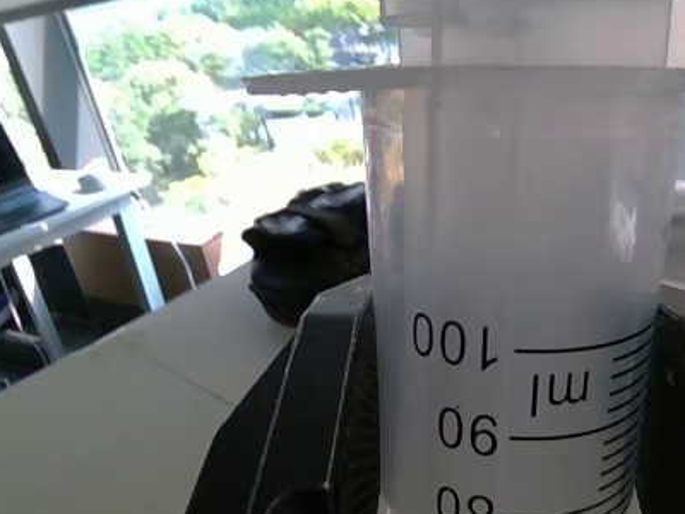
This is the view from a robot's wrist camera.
Question: Range to the barrel at (524, 365)? Use mm. Format: JSON
Answer: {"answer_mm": 71}

Question: Distance between the point at (518, 252) and the barrel at (524, 365) please
Use mm. Format: JSON
Answer: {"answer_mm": 12}

Question: How far away from the viewer does the point at (427, 264) sit? Use mm. Format: JSON
Answer: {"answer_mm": 73}

Question: Would you say the point at (518, 252) sits under 40 millimeters away from the camera? Format: JSON
Answer: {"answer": false}

